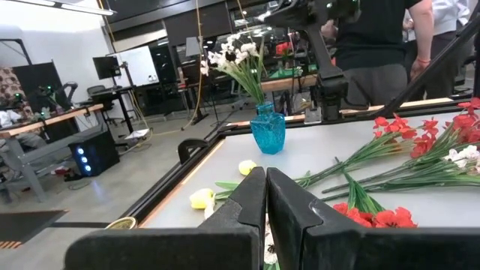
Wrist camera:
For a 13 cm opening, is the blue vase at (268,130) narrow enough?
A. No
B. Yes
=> B
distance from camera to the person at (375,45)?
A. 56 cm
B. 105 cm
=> B
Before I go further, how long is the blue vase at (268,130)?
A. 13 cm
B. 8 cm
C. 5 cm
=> A
